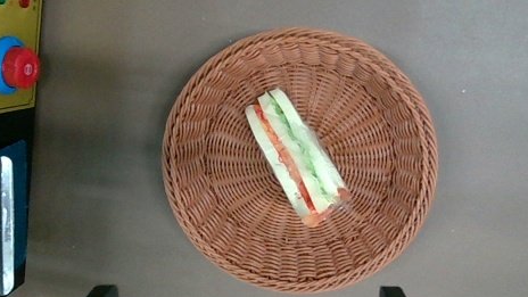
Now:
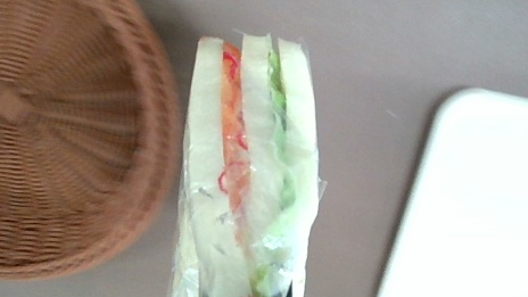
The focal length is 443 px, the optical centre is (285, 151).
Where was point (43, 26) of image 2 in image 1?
[325, 102]
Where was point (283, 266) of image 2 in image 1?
moved
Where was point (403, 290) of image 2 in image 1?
out of view
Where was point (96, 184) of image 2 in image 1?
[355, 216]
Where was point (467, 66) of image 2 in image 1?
out of view
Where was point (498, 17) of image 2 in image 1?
out of view
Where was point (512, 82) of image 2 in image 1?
out of view
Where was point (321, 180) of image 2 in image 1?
out of view
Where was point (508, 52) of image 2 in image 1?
out of view
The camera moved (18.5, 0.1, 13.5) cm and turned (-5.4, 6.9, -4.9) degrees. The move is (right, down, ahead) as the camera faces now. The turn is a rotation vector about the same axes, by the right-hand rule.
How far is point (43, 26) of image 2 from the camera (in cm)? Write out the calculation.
Same point in image 1: (325, 102)
Lens distortion: small
Without the rotation = (325, 102) rotated by (5.4, -6.9, 4.9) degrees = (278, 61)
Parallax in x = 278 - 43 = 235 px
Pixels from centre = 278 - 285 = -7 px
Depth = (focal length * move right - pixels from centre * move ahead) / parallax = (443 * 18.5 - (-7) * 13.5) / 235 = (8195.5 - (-94.5)) / 235 = 8290 / 235 = 35.3 cm
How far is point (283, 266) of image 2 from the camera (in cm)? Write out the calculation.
Same point in image 1: it moved, so can't triangulate
Estimated depth: about 12.8 cm
